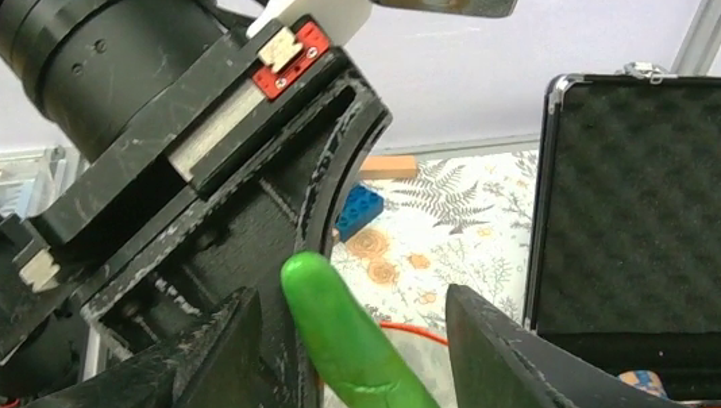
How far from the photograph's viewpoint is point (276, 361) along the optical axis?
16.3 centimetres

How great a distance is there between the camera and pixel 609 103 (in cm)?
40.4

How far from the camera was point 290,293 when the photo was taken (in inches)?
5.63

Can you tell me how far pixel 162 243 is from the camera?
0.152 metres

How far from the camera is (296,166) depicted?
15.4 cm

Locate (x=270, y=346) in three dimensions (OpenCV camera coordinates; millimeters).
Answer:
(-25, 40, 163)

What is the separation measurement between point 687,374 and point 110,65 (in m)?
0.454

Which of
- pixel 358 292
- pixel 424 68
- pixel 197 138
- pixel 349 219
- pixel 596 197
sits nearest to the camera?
pixel 197 138

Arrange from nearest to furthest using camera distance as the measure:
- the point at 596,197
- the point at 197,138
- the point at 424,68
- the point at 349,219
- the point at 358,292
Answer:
the point at 197,138 < the point at 596,197 < the point at 358,292 < the point at 349,219 < the point at 424,68

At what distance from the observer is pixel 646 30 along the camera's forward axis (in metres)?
0.731

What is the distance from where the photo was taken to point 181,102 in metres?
0.140

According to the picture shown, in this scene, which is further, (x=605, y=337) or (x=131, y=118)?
(x=605, y=337)

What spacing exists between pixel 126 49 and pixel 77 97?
0.061 ft

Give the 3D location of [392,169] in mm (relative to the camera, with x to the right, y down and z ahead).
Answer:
(35, -37, 648)

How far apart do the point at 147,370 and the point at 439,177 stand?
0.585m

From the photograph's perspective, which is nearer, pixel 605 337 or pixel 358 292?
pixel 605 337

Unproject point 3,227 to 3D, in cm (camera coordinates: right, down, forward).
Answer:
(-22.4, 1.5, 36.1)

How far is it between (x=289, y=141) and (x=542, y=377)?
0.286ft

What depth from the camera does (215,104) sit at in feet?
0.462

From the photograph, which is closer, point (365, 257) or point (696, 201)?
point (696, 201)

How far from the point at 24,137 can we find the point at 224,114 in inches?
24.99

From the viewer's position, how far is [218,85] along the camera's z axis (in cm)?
13.9

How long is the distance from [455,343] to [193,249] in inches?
2.94
